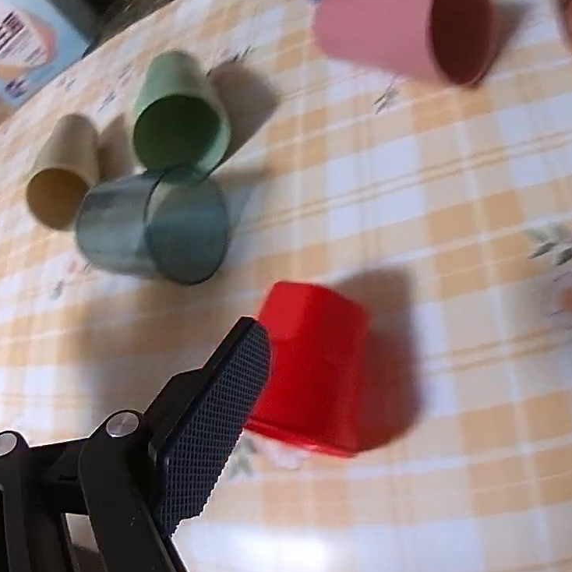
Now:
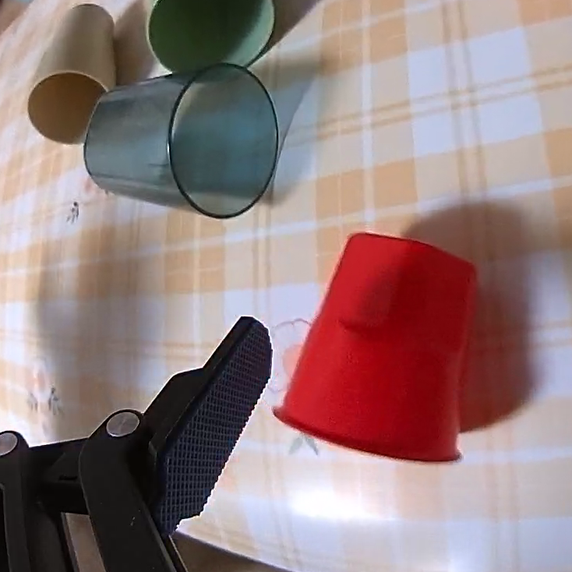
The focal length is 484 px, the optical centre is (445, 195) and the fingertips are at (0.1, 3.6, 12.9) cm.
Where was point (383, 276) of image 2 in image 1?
[311, 319]
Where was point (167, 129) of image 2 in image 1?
[143, 217]
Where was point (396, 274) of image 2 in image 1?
[322, 318]
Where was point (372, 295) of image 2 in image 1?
[302, 335]
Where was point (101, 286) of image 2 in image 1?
[80, 351]
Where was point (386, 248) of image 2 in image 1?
[313, 296]
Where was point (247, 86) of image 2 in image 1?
[206, 187]
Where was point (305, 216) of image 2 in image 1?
[247, 288]
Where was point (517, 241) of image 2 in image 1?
[405, 297]
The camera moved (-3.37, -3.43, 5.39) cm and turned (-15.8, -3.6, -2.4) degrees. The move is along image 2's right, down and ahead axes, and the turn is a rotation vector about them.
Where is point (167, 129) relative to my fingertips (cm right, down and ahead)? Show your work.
Same point in image 1: (143, 217)
Lens distortion: too large to triangulate
Depth ≈ 16.9 cm
Right of the camera ≈ -11.1 cm
Down from the camera ≈ -2.6 cm
From the fingertips = (right, down, depth) - fingertips = (-11.1, -2.6, 16.9) - (0.1, 3.6, 12.9) = (-11.2, -6.2, 4.0) cm
Would closing now pinch that exact spot? no
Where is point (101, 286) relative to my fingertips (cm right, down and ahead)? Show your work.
Same point in image 1: (80, 351)
Lens distortion: too large to triangulate
Depth ≈ 25.4 cm
Right of the camera ≈ -22.5 cm
Down from the camera ≈ 5.9 cm
From the fingertips = (right, down, depth) - fingertips = (-22.5, 5.9, 25.4) - (0.1, 3.6, 12.9) = (-22.6, 2.3, 12.5) cm
Would closing now pinch that exact spot? no
